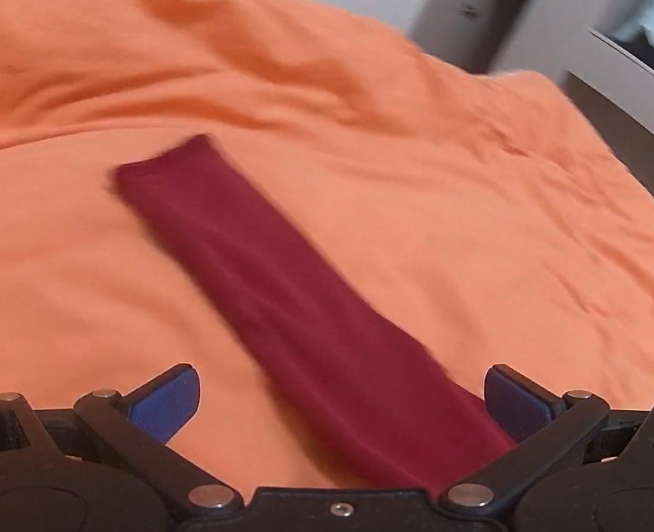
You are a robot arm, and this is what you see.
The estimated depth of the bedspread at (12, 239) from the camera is 0.18 m.
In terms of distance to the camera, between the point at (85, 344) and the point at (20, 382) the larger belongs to the point at (85, 344).
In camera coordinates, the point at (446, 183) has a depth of 0.52 m.
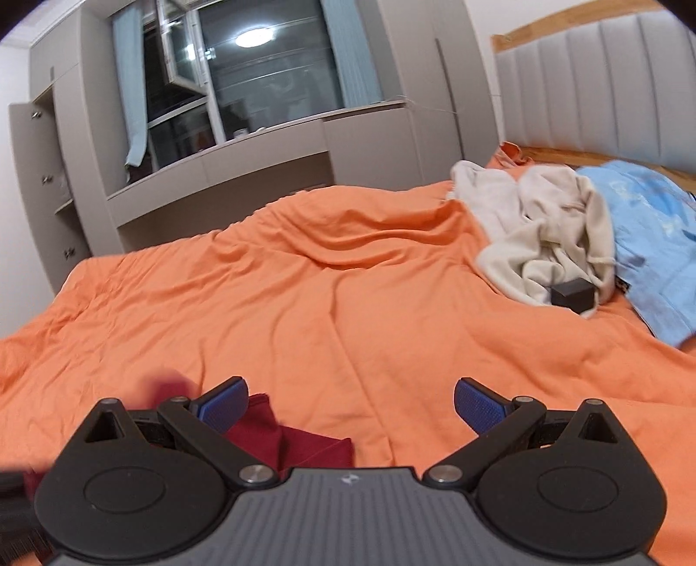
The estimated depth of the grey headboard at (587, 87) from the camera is 0.60 m.
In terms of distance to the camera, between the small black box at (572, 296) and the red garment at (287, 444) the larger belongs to the small black box.
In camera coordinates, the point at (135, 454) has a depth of 0.05 m.
